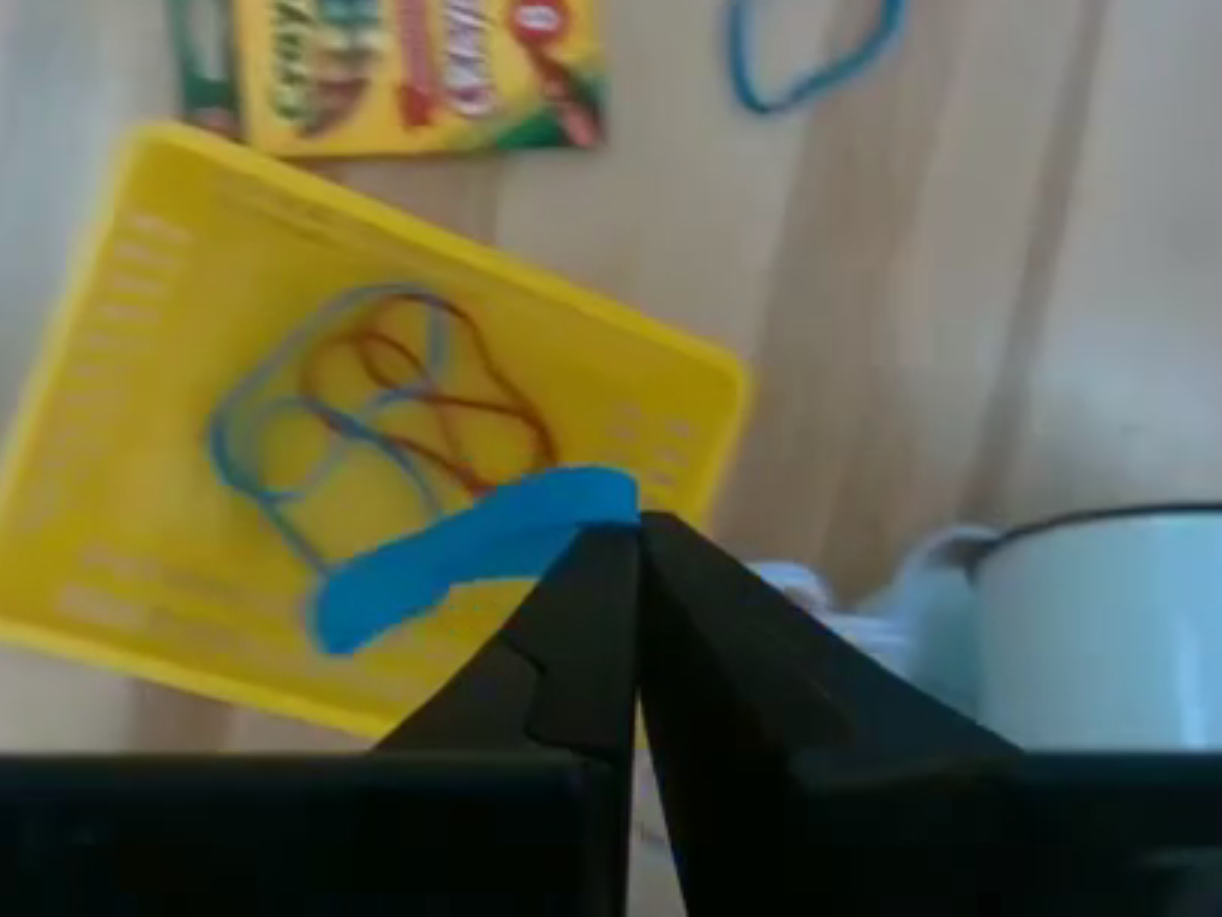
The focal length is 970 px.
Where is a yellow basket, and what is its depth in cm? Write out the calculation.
Pixel: (130, 331)
Edge pixels: (263, 709), (454, 234)
Apparent size = √((454 - 263)² + (709 - 234)²) = 512 px
Real size ≈ 11.5 cm
Distance from the camera = focal length · real size / apparent size = 970 · 11.5 / 512 = 21.8 cm
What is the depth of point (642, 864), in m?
0.30
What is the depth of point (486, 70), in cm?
26.0
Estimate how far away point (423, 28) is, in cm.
25.5
